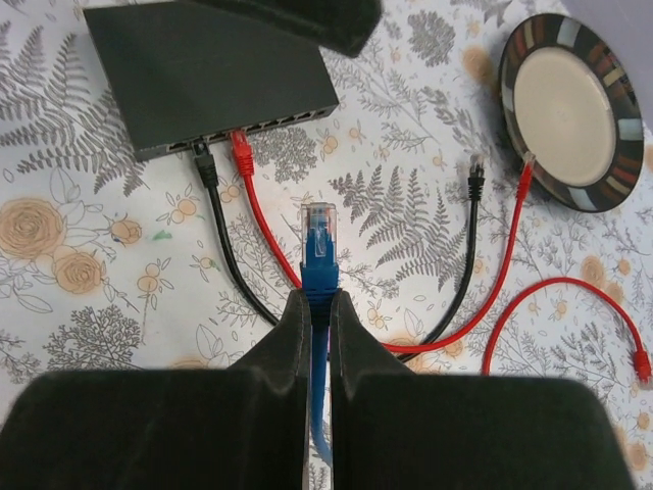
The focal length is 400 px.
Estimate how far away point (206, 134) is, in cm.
28.1
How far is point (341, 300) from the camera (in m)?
0.130
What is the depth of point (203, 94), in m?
0.281
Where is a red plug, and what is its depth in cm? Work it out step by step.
Position in the image: (243, 153)
Edge pixels: (239, 131), (246, 175)
Span in the image = √((246 - 239)² + (175 - 131)²) = 45 px
Actual span ≈ 3.3 cm
Depth = focal length · actual span / span in the image = 400 · 3.3 / 45 = 29.3 cm
